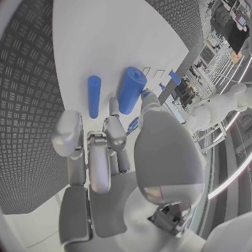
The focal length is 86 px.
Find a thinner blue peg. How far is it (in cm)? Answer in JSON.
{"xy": [94, 96], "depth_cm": 8.7}
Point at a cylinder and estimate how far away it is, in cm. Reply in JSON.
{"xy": [131, 90], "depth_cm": 11.6}
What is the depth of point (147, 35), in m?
0.092
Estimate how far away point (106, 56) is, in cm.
7.9
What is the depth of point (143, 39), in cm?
9.4
